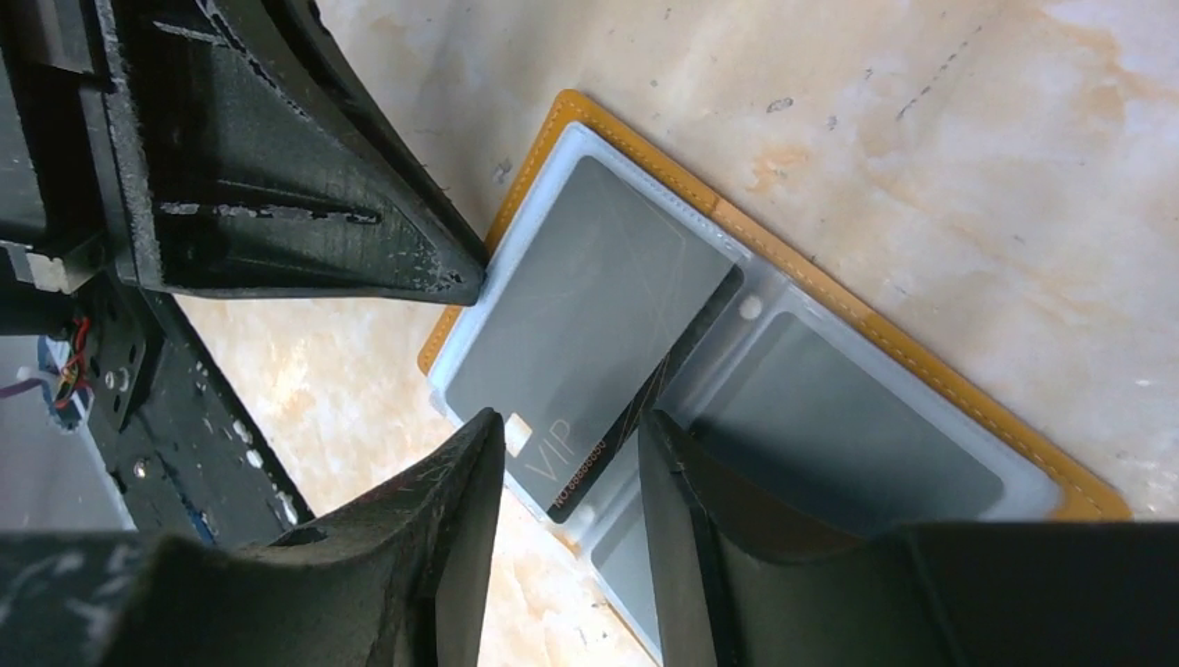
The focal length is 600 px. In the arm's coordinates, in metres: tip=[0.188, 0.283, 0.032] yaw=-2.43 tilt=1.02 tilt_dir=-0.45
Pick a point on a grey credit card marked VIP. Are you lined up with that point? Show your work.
Grey credit card marked VIP: pixel (584, 327)
Spot straight below the gripper: (601, 416)
Gap right in the picture ≈ -0.005 m
Gap up in the picture ≈ 0.023 m
Picture right, in the arm's axes = (cos(yaw), sin(yaw)) = (cos(-2.43), sin(-2.43)) = (-0.757, -0.653)
Picture up, in the arm's axes = (-sin(yaw), cos(yaw)) = (0.653, -0.757)
Move = gap right · picture right + gap up · picture up = -0.005 · (-0.757, -0.653) + 0.023 · (0.653, -0.757) = (0.019, -0.014) m
Goal = tip + move = (0.188, 0.283) + (0.019, -0.014) = (0.207, 0.269) m
Length of the move = √(0.019² + (-0.014)²) = 0.024 m
Lined up (within 0.02 m)? 0.024 ≥ 0.02, so no
